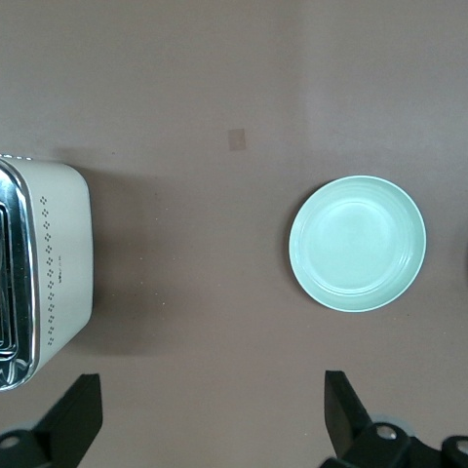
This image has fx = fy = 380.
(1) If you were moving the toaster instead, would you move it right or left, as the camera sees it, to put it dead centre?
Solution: Right.
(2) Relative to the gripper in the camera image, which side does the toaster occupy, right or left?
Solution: Left.
